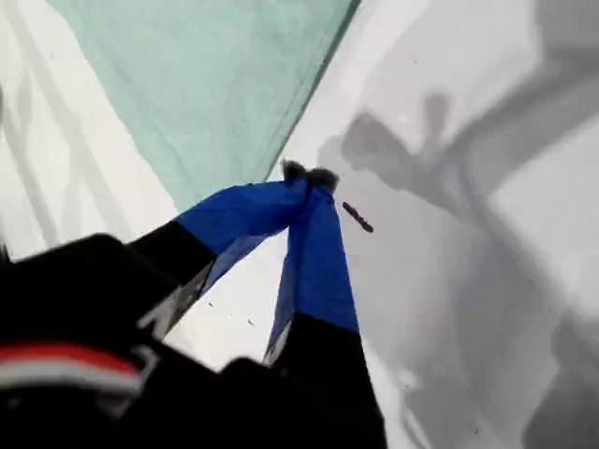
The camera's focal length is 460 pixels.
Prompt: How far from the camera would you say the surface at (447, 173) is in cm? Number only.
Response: 17.7

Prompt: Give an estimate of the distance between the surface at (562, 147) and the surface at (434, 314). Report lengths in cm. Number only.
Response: 8.1

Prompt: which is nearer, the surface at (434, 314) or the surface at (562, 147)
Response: surface at (562, 147)

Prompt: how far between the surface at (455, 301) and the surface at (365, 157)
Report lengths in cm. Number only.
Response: 7.2

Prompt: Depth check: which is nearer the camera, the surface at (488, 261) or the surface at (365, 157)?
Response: surface at (488, 261)

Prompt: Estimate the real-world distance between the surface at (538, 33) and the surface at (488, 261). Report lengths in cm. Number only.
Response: 7.9

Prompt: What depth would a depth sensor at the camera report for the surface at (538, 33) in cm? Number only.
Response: 14.8

